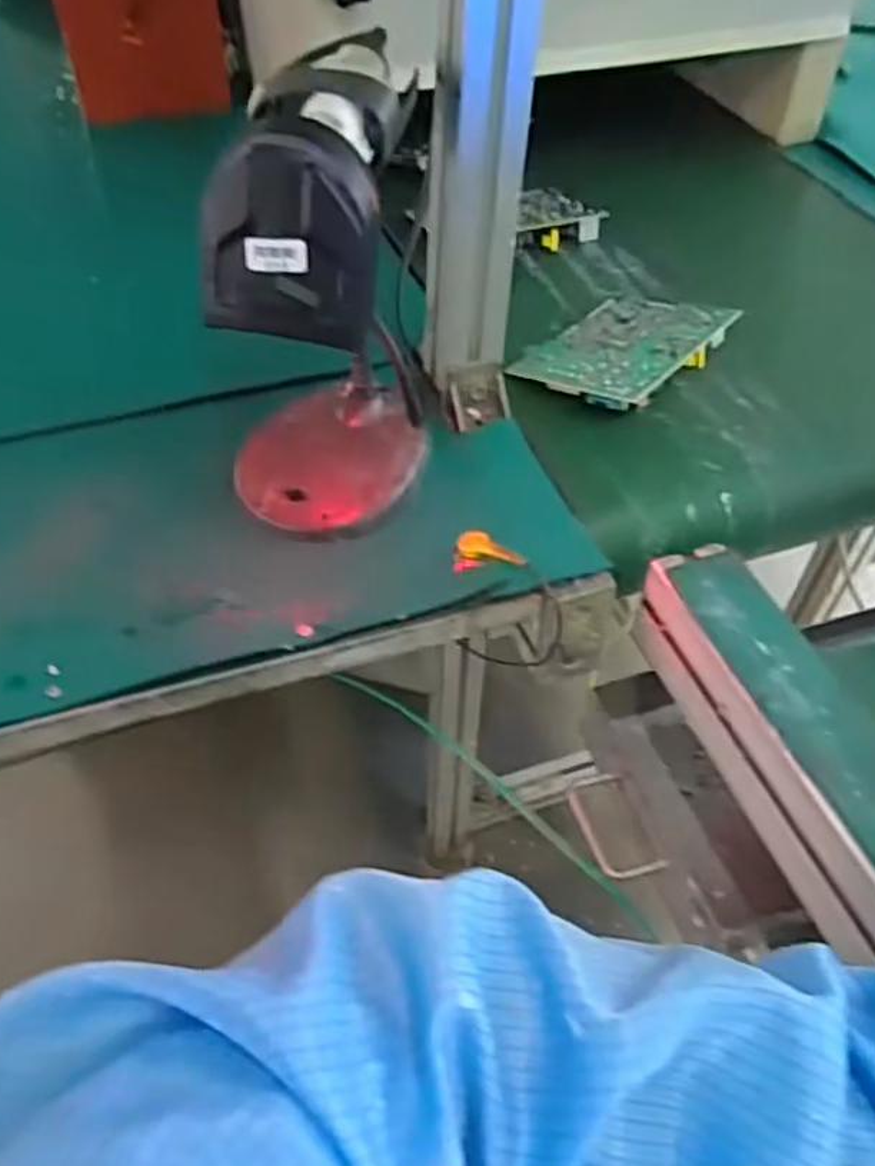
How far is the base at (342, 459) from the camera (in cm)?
52.8
